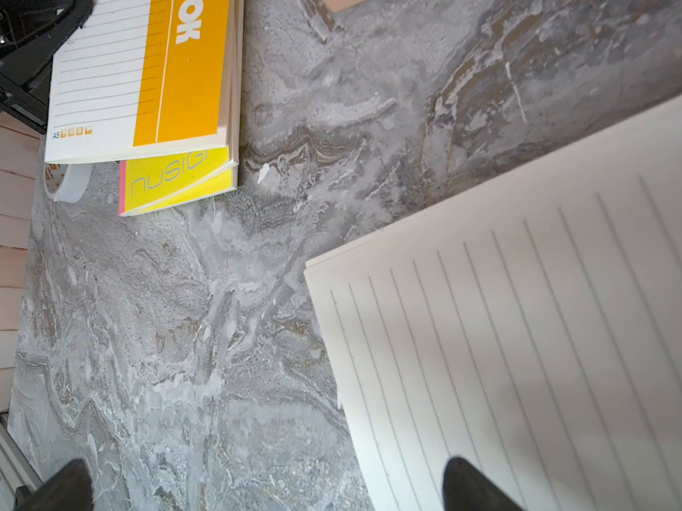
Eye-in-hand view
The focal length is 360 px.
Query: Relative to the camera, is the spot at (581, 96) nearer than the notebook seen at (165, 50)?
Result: Yep.
